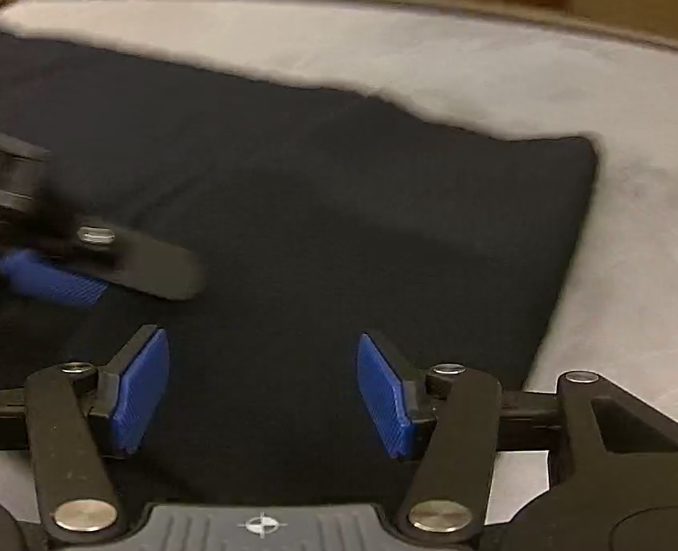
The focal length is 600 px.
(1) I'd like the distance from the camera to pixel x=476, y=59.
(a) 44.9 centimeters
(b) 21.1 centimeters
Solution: (a)
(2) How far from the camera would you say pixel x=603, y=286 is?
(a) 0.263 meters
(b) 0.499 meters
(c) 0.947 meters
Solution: (a)
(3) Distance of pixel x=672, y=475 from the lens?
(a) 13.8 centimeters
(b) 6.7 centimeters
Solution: (b)
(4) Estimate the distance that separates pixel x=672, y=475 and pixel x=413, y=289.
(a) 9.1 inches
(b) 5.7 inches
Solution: (b)
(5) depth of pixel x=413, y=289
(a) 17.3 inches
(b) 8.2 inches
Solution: (b)
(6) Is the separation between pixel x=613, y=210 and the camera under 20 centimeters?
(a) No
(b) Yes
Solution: (a)
